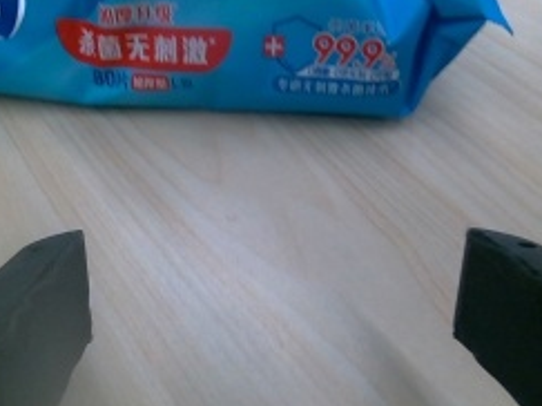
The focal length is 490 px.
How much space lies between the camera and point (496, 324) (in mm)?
86

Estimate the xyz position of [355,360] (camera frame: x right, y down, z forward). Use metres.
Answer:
(0.021, 0.040, 0.123)

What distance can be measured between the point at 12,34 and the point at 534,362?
17.1cm

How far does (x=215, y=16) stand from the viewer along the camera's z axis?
15.3 centimetres

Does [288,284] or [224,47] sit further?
[224,47]

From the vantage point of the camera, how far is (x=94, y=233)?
0.466ft

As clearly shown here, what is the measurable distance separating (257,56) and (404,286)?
8.5 centimetres

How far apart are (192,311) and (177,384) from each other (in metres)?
0.020

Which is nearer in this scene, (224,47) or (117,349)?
(117,349)

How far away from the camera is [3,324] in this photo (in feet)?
0.195

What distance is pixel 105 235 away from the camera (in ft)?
0.464

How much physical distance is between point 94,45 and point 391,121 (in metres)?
0.105

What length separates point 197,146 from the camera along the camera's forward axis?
0.542 ft

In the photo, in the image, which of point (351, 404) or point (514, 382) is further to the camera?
point (351, 404)

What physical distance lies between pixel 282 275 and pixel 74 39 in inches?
4.06

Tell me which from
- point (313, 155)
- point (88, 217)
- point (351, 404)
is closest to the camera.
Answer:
point (351, 404)

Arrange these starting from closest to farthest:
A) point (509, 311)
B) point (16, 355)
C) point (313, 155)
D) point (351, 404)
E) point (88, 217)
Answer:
point (16, 355), point (509, 311), point (351, 404), point (88, 217), point (313, 155)

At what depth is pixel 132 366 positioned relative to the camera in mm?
118

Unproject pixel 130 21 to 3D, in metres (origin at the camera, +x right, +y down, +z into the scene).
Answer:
(-0.045, -0.058, 0.154)

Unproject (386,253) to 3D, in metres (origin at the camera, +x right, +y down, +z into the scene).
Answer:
(0.033, 0.015, 0.143)

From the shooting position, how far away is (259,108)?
0.565ft

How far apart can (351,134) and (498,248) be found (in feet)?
0.303

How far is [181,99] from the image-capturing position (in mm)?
168
